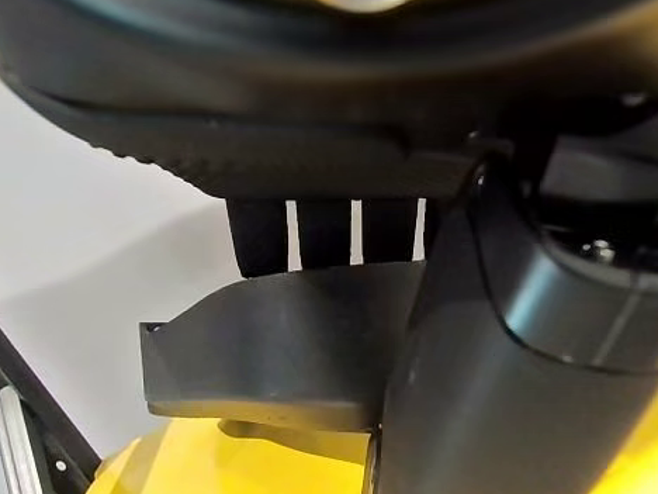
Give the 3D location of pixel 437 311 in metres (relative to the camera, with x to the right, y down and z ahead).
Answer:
(0.016, 0.010, 0.061)

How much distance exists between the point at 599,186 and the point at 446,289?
2.3 cm

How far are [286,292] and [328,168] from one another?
0.122 feet

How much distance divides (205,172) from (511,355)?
60 millimetres

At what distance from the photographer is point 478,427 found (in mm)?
57

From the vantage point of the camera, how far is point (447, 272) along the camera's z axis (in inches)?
2.38

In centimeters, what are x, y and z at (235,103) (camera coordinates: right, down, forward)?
(-1.1, -1.7, 5.4)

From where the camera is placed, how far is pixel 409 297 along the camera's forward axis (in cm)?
8.1

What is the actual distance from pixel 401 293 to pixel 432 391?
0.97 inches

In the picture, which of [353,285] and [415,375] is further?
[353,285]

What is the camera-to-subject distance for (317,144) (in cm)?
5.9

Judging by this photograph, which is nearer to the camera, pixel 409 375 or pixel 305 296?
pixel 409 375

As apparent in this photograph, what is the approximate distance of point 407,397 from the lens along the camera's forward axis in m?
0.067

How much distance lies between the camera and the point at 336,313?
3.42 inches

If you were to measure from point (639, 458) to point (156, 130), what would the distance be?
143 mm

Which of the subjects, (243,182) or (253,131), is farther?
(243,182)

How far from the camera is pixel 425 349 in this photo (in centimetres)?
6.2

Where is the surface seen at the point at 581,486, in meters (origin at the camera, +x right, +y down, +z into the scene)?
(0.040, 0.037, 0.060)

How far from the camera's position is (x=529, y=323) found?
0.049m

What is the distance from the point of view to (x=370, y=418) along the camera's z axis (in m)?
0.080
